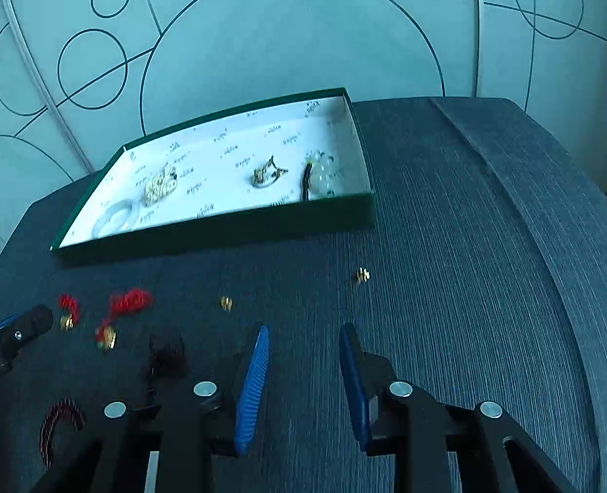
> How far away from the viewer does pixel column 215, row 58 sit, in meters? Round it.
0.36
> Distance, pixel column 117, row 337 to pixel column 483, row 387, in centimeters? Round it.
25
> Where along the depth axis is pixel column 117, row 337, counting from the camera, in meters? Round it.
0.20
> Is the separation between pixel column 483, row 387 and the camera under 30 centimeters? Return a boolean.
true
